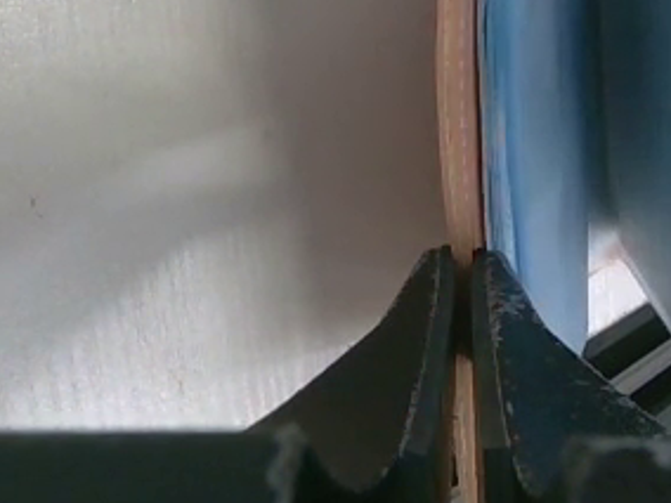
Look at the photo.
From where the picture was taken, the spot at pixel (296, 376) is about 18.3 cm away.
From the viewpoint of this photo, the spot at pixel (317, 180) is 17.1 cm away.
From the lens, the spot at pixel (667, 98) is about 16.7 cm away.
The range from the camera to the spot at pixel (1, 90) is 13.2 cm.
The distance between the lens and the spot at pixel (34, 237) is 14.2 cm.
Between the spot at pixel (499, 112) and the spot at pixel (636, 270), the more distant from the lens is the spot at pixel (636, 270).
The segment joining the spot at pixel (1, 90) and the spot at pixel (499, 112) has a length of 7.0 cm.
